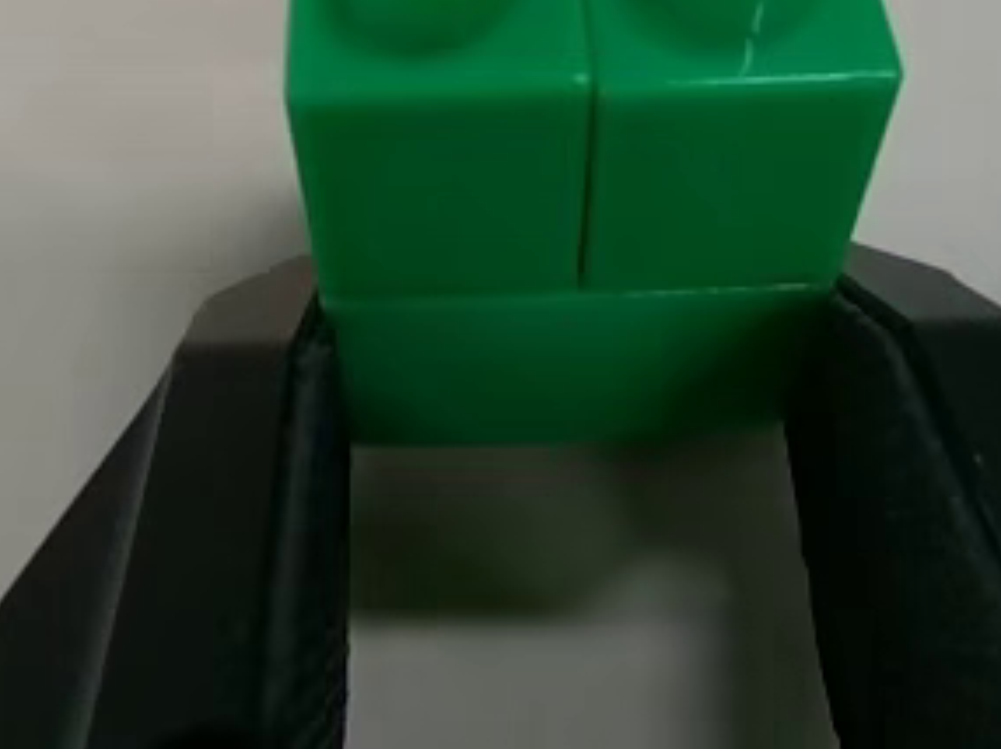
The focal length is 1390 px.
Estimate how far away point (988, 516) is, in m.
0.068
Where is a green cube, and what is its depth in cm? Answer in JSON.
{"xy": [572, 61], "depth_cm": 7.4}
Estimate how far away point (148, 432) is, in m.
0.081
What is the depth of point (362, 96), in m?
0.075
